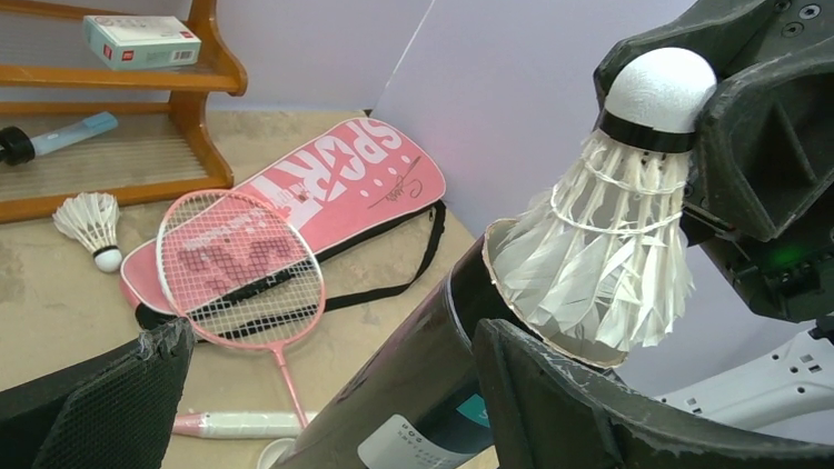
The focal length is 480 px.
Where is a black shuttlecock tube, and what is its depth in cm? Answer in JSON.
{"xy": [399, 427], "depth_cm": 20.1}
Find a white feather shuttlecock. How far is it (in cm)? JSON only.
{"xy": [589, 262], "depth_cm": 14.4}
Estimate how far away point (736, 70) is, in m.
0.182
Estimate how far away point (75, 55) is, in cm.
55.6
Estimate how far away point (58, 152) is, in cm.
59.7
